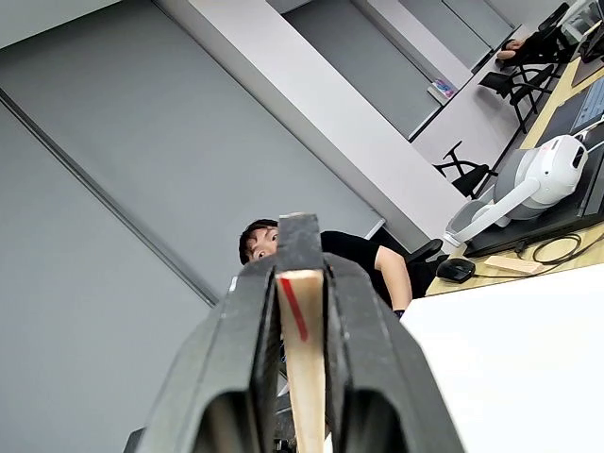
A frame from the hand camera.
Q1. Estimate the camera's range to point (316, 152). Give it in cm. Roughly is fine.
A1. 175 centimeters

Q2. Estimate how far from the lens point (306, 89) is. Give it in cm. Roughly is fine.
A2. 164 centimeters

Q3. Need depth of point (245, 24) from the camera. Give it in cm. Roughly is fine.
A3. 162 centimeters

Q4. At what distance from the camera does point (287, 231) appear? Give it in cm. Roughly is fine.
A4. 10 centimeters

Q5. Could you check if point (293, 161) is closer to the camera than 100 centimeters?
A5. no

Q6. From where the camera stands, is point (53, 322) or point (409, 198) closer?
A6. point (53, 322)

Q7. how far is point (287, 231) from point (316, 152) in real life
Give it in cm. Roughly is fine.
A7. 174 centimeters

